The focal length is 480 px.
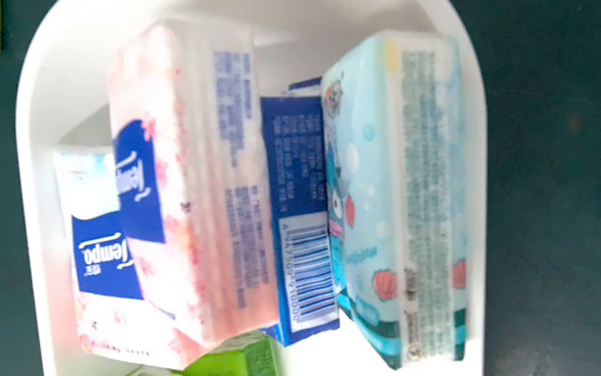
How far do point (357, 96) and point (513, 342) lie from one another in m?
0.12

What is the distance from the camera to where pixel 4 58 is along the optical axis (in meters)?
0.29

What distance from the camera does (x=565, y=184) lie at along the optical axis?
0.567 feet

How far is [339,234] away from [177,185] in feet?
0.16

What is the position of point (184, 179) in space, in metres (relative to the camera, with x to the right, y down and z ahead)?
(-0.028, -0.001, 0.125)

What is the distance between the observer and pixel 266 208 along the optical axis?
0.14 meters

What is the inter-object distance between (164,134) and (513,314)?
0.470 feet

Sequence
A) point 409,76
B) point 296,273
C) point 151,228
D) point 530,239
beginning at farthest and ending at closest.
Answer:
point 530,239
point 296,273
point 151,228
point 409,76

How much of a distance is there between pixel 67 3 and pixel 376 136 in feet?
0.42

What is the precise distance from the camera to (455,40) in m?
0.12

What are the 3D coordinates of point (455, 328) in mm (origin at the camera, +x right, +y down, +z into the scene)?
(41, 34, 118)

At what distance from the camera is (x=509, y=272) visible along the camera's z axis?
18.1 centimetres

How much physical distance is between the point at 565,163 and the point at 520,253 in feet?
0.12

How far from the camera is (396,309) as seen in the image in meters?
0.12

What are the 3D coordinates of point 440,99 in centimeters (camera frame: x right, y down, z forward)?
(3.4, -1.9, 11.5)

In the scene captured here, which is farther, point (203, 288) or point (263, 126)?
point (263, 126)

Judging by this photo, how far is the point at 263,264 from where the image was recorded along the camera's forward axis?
13.7cm

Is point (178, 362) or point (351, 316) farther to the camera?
point (178, 362)

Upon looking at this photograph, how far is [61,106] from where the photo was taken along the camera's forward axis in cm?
19.5

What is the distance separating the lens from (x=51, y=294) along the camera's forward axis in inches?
7.53

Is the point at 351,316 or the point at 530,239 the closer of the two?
the point at 351,316

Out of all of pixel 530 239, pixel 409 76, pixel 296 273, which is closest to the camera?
pixel 409 76
